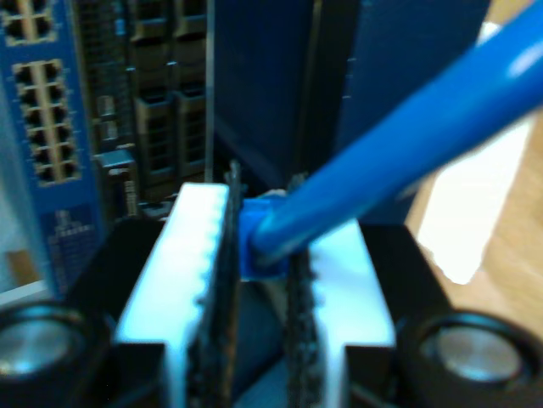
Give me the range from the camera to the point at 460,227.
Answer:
Approximately 34.5 centimeters.
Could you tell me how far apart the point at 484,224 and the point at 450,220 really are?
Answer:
About 2.6 centimeters.
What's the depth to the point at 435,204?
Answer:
Around 35.8 centimeters.
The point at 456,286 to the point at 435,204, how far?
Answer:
Close to 5.8 centimeters.
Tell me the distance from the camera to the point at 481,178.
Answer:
Depth: 32.6 centimeters.
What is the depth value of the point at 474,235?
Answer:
It's roughly 33.7 centimeters from the lens.
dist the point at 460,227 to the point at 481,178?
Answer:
Just about 3.8 centimeters.
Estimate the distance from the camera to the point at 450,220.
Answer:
Estimated at 35.1 centimeters.
